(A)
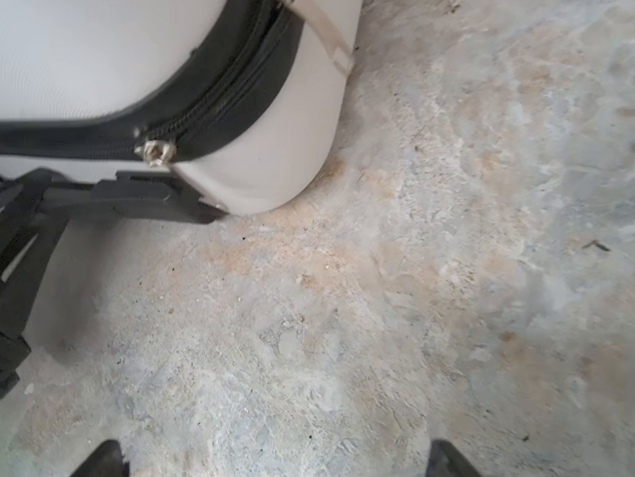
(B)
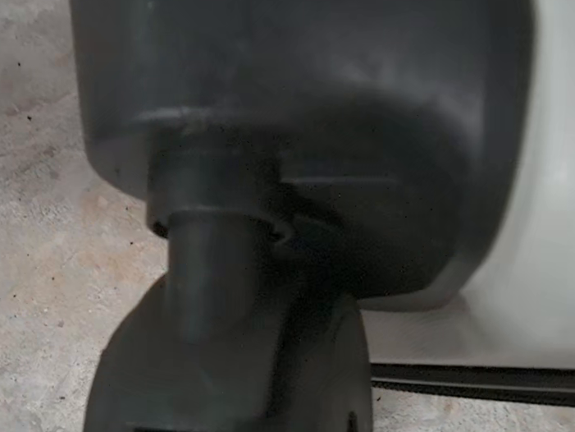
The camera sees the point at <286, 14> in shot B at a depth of 0.078 m.
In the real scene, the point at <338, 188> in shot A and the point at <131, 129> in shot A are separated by 0.127 m, point to point.
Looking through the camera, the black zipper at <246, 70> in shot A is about 0.143 m away.
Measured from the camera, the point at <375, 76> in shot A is 0.257 m away.
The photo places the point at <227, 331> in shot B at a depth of 0.086 m.
